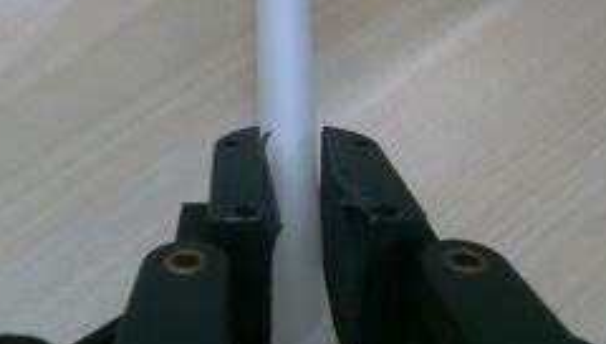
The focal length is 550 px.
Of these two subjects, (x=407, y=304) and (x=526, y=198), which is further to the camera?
(x=526, y=198)

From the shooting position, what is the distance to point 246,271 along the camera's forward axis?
78 mm

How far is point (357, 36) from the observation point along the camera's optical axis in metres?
0.160

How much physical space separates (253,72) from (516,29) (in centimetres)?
7.9

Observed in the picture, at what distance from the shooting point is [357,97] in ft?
0.500

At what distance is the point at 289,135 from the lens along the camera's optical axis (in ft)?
0.363

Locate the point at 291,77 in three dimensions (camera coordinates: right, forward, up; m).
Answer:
(-0.003, 0.117, 0.020)

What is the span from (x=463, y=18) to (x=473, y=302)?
0.119 m

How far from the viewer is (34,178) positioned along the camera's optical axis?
0.134 m

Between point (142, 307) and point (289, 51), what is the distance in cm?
7.2

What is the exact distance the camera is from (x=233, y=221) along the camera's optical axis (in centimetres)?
7.7

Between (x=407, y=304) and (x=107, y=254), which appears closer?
(x=407, y=304)

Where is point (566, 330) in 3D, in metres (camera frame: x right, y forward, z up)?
(0.028, 0.062, -0.017)

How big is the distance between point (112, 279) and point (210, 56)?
66 millimetres

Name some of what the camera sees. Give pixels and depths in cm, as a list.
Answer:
- tube (286, 26): 12.2 cm

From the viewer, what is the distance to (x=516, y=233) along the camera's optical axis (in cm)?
14.2

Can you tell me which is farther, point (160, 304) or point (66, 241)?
point (66, 241)

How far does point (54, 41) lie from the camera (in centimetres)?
14.9
